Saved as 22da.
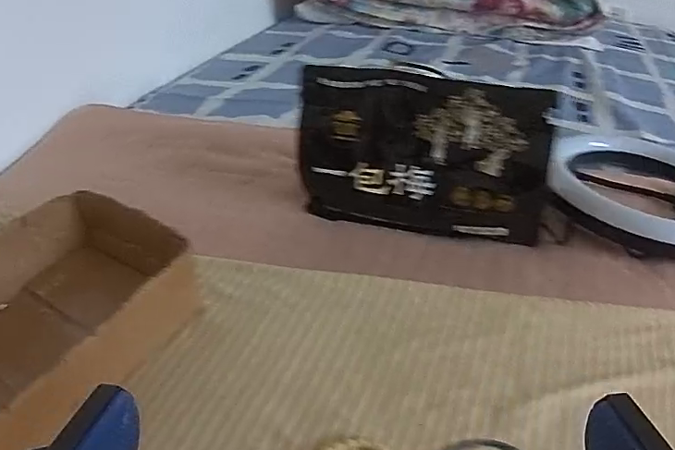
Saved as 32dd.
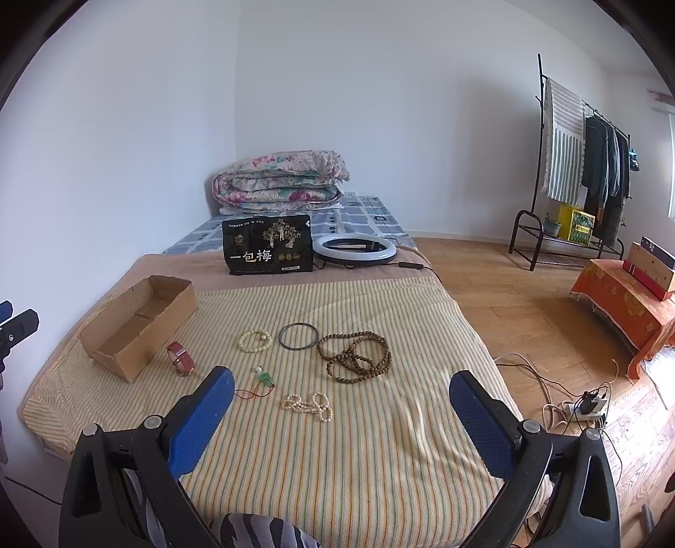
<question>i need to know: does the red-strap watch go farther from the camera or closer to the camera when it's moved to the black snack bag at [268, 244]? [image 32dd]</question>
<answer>farther</answer>
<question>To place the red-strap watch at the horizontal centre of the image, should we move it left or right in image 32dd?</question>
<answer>right</answer>
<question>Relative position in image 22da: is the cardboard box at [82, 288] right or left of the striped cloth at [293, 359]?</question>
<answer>left</answer>
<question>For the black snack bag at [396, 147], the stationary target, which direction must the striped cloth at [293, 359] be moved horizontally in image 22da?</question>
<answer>right</answer>
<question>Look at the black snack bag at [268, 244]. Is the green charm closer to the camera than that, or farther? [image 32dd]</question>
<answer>closer</answer>
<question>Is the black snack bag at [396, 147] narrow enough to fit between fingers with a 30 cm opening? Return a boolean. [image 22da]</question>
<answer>true</answer>
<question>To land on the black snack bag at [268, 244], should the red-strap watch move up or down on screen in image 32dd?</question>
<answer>up</answer>
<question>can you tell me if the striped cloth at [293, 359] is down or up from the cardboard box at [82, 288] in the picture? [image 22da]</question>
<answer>down</answer>
